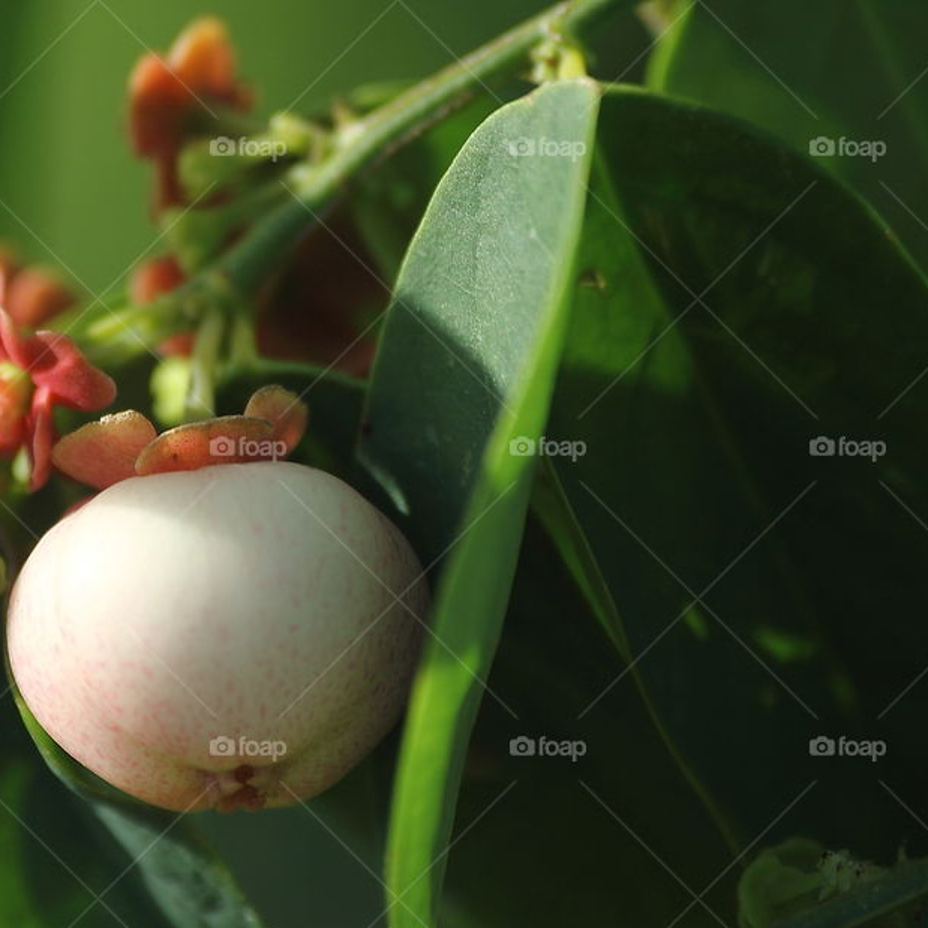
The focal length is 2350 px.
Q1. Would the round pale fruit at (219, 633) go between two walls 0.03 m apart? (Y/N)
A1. Y

